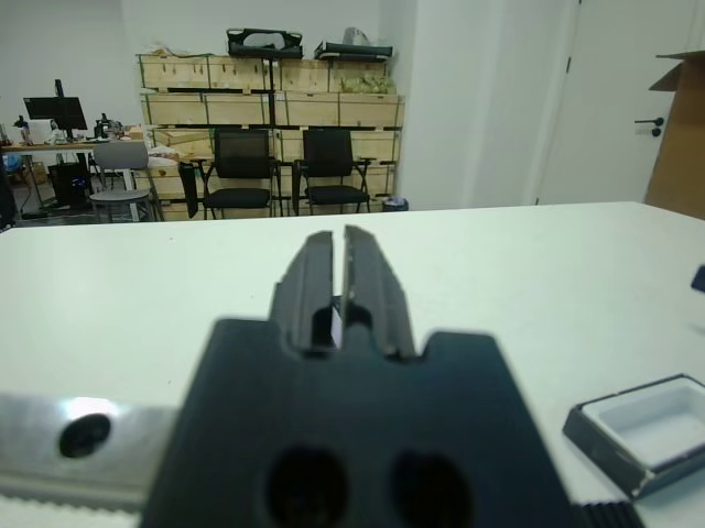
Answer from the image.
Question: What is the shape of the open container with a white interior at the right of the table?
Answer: Rectangular, with a shallow recess

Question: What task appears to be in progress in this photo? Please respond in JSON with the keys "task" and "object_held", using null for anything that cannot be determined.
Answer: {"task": null, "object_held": null}

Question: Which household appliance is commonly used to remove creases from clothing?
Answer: An iron

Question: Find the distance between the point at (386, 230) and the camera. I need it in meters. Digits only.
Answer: 0.56

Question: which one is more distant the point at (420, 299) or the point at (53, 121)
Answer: point at (53, 121)

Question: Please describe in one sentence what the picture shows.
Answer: A dark two-fingered gripper extends over a white tabletop, with chairs, stacked wooden crates and a desk with a monitor in the room beyond.

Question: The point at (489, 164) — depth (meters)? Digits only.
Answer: 2.56

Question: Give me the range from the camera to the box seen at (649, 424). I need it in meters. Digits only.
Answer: 0.20

